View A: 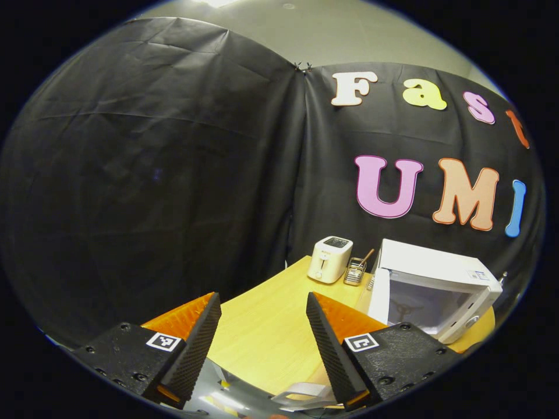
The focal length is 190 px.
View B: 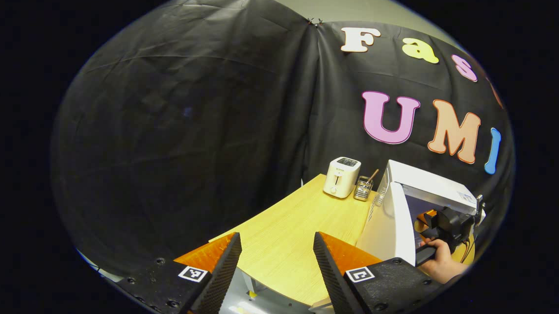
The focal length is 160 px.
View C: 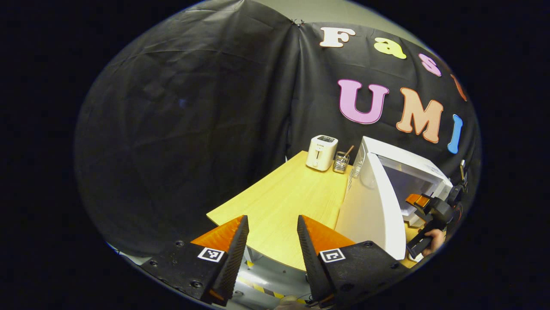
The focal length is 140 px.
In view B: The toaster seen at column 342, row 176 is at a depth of 627 millimetres.
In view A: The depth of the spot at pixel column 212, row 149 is 589 millimetres.
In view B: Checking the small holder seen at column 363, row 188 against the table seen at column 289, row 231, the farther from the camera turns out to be the small holder.
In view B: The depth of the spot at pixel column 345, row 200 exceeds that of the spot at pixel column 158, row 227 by 247 millimetres.
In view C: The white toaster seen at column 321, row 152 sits 643 millimetres from the camera.
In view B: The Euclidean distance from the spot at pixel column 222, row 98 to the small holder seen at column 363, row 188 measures 730 millimetres.
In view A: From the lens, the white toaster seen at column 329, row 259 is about 643 millimetres away.
